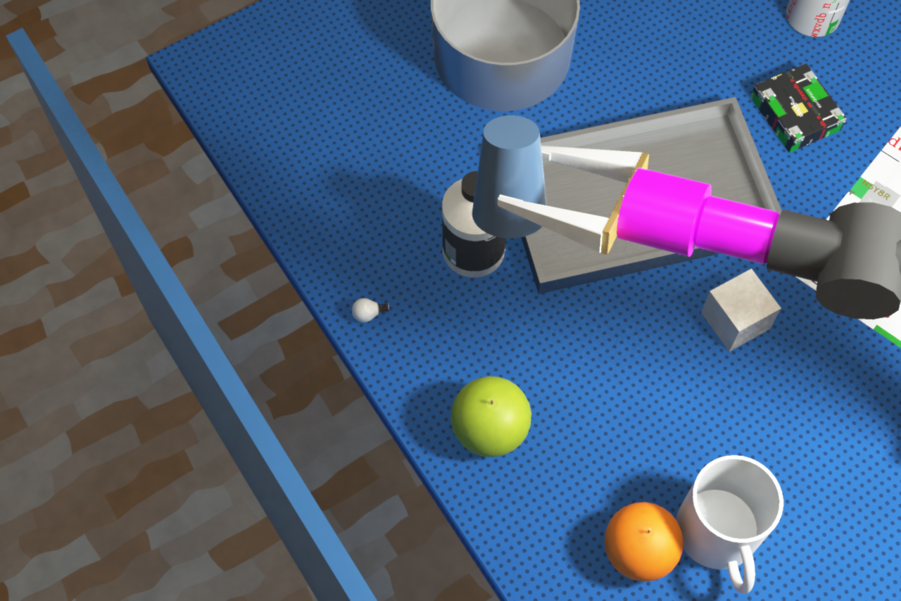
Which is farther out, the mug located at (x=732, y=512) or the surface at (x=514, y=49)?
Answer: the surface at (x=514, y=49)
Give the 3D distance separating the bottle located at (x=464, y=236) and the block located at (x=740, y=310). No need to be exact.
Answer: 0.3 meters
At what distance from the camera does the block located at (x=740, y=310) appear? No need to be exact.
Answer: 1.4 meters
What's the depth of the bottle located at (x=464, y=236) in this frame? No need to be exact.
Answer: 1.3 meters
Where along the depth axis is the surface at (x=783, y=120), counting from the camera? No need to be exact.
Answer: 1.5 meters
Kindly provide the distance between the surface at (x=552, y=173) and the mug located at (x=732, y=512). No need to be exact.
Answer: 0.4 meters
